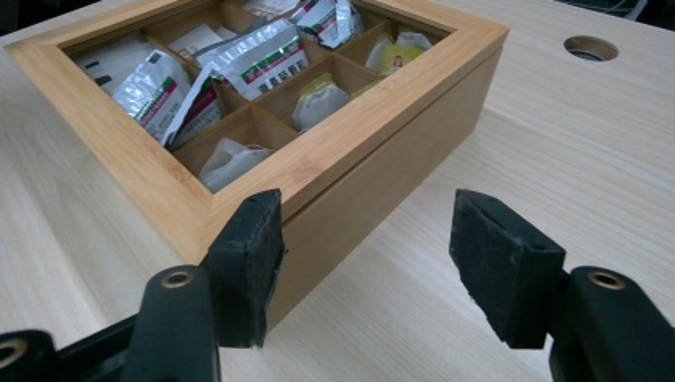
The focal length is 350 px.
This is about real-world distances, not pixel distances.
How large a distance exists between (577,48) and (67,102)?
462mm

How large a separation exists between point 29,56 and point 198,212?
180 millimetres

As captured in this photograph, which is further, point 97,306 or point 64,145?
point 64,145

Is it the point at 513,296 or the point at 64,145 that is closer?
the point at 513,296

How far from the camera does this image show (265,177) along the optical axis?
0.467ft

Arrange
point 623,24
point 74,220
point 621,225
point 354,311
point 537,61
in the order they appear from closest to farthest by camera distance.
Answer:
point 354,311, point 621,225, point 74,220, point 537,61, point 623,24

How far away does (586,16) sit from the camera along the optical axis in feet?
1.29

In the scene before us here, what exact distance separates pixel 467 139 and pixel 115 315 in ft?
0.90

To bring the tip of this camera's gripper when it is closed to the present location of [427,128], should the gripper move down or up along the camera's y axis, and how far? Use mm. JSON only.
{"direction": "up", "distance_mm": 44}

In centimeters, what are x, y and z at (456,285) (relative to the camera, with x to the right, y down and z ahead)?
(7.1, 5.6, 20.4)

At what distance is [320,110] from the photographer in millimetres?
231

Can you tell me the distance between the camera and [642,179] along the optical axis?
0.25 m

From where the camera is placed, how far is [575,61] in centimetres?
34.0

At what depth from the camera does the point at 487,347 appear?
0.18 metres

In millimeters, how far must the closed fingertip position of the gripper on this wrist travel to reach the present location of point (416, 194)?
143

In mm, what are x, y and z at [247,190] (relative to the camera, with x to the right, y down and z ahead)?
(-35, 0, 136)

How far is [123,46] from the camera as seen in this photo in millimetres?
254

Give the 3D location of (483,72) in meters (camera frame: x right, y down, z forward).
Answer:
(0.096, -0.077, 0.226)

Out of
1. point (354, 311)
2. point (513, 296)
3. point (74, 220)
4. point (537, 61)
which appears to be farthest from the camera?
point (537, 61)

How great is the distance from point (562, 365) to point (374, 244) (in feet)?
0.53

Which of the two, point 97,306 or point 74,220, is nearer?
point 97,306

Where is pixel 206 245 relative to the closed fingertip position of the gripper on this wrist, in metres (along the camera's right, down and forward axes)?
(-0.052, 0.012, 0.001)

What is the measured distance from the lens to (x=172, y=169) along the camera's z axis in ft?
0.48

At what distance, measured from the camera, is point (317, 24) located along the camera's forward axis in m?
0.24

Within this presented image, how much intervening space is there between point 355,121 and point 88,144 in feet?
0.41

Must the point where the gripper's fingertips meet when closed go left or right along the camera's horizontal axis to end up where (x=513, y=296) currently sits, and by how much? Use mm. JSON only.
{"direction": "right", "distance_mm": 28}

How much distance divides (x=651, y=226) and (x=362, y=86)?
0.21 m
